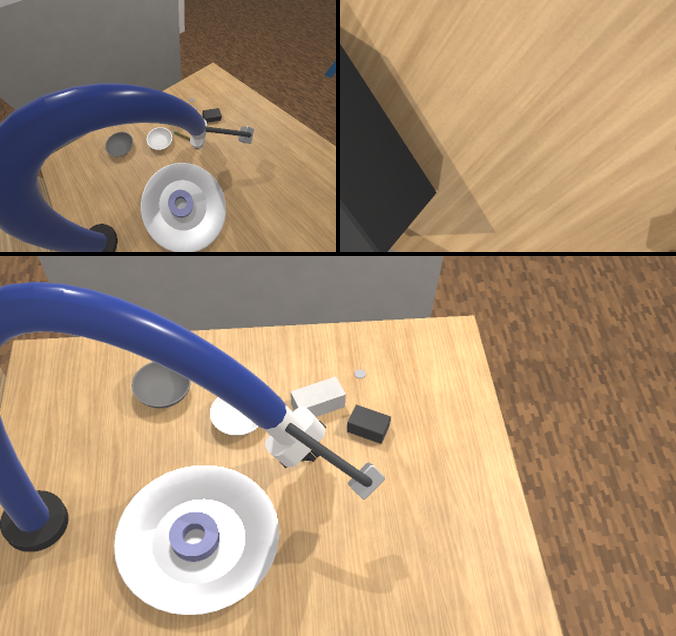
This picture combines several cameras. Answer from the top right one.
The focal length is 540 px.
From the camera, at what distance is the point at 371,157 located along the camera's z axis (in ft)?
0.49

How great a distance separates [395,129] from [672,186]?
80 millimetres

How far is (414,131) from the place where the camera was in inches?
6.16

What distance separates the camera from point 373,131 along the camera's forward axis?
0.15 m

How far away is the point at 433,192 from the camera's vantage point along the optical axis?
0.546 ft

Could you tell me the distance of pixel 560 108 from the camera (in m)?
0.13

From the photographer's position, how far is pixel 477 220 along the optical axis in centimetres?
16.8

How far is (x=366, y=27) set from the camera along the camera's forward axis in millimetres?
141

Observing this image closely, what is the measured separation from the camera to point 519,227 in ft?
0.53

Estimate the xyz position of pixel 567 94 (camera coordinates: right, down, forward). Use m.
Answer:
(0.014, -0.007, 0.123)

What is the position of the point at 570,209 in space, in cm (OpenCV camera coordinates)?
(1.7, 2.3, 14.6)

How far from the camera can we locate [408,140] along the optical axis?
16.0 centimetres

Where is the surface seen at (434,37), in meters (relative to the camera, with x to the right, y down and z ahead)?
(-0.018, -0.022, 0.132)
